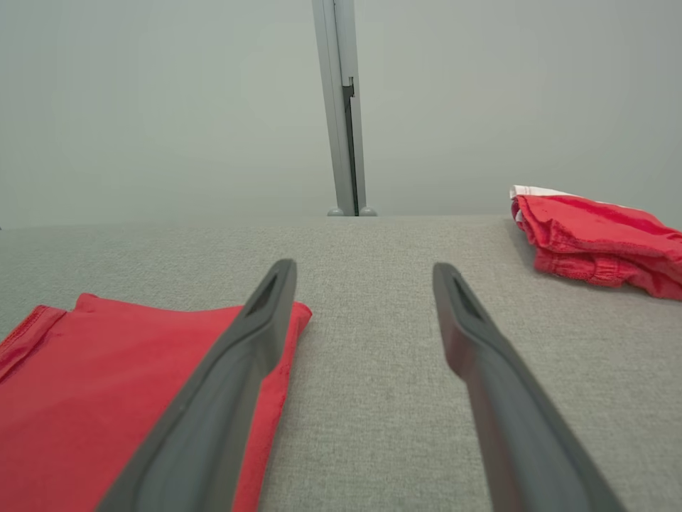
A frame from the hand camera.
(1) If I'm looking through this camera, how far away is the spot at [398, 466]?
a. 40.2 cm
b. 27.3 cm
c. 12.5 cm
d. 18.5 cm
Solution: d.
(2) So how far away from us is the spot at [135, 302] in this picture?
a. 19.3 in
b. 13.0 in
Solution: b.
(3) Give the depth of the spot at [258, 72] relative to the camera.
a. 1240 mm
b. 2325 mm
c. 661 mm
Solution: c.
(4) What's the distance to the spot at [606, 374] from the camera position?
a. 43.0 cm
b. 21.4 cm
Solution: b.
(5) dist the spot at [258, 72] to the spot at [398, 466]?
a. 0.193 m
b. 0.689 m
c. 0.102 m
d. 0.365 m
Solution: b.
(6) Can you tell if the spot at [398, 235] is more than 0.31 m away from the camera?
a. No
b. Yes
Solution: b.
